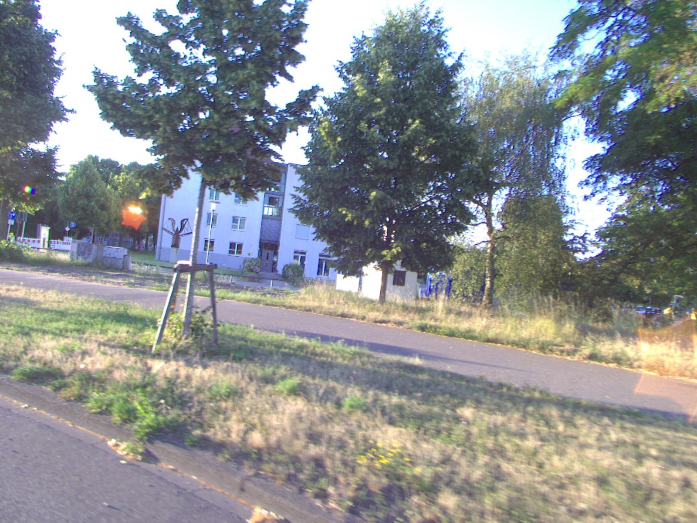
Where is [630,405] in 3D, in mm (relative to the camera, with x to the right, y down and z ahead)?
(4036, 1993, 6320)

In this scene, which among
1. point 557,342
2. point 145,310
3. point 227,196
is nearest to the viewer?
point 227,196

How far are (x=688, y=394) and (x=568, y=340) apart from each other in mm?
3611

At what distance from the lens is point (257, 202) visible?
685 cm

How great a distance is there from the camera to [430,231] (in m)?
13.4

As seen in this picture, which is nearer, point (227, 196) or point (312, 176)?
point (227, 196)

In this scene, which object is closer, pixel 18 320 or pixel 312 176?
pixel 18 320

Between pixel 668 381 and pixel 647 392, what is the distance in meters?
1.61

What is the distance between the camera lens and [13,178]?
18703 mm

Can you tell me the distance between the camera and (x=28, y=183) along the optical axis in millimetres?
19575

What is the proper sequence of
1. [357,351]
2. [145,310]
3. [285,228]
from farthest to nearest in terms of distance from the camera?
1. [285,228]
2. [145,310]
3. [357,351]

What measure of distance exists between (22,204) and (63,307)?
1594cm

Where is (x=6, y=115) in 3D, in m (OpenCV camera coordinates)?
(-7.68, -3.16, 9.37)

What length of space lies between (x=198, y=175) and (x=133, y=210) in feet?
250

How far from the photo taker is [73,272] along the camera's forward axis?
60.3 ft

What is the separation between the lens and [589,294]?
1938 centimetres

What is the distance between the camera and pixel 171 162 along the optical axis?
5.81 metres

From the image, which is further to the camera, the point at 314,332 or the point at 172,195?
the point at 314,332

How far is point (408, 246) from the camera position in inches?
496

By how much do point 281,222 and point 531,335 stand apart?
39.5 metres

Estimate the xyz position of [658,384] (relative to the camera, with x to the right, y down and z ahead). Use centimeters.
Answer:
(562, 215, 803)

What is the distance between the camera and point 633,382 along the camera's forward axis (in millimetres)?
8009

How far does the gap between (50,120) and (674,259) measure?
933 inches
